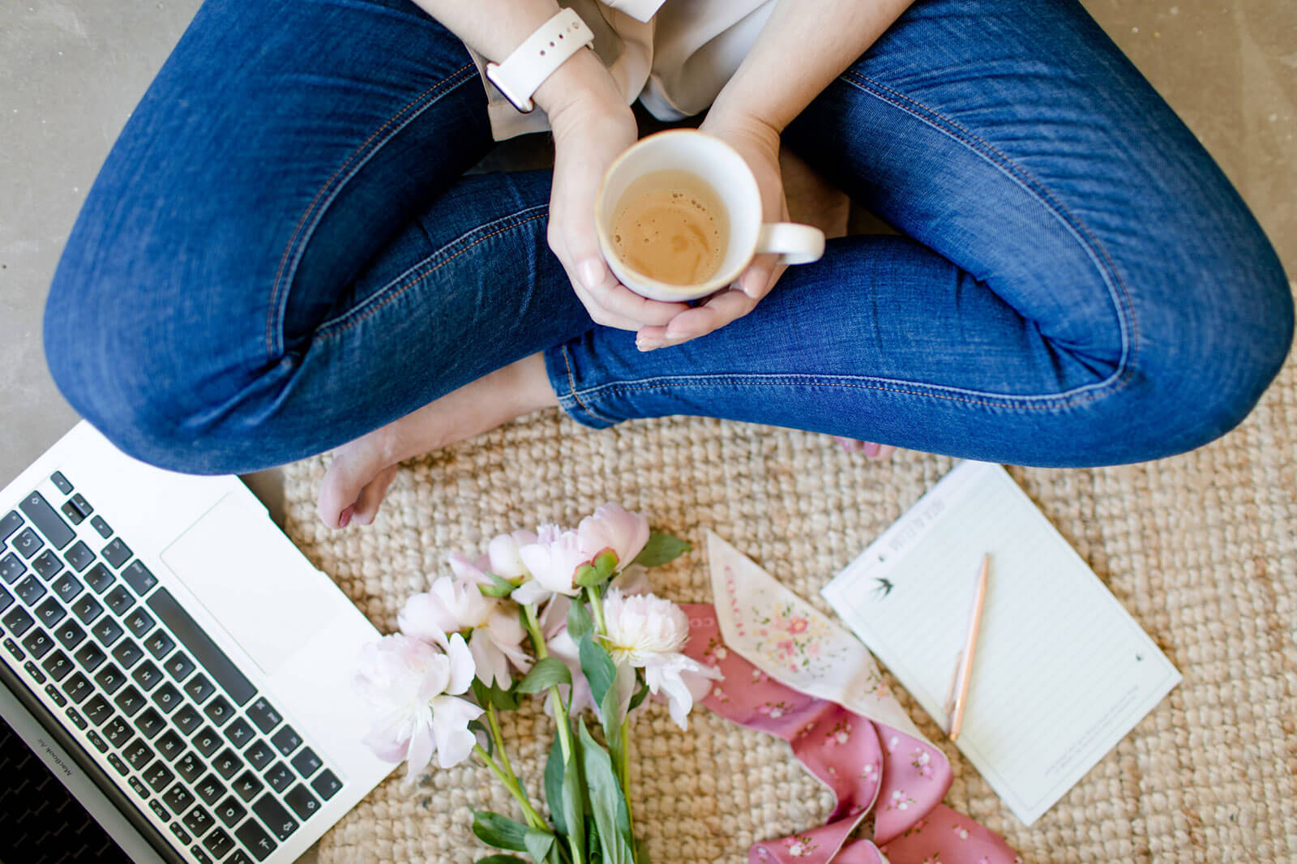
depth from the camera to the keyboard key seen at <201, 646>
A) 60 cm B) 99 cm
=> A) 60 cm
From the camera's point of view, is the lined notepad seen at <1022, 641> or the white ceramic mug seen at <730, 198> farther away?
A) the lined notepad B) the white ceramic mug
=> A) the lined notepad
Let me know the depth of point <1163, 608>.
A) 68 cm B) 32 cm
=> A) 68 cm
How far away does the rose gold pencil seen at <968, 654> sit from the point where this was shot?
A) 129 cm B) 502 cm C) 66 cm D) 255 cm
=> C) 66 cm
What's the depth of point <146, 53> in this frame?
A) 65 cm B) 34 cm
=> A) 65 cm
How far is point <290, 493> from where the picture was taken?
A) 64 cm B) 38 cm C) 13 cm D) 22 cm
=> A) 64 cm
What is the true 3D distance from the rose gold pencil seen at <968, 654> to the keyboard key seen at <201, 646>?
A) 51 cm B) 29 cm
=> A) 51 cm
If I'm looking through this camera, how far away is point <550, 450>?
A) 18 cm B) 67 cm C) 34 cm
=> B) 67 cm
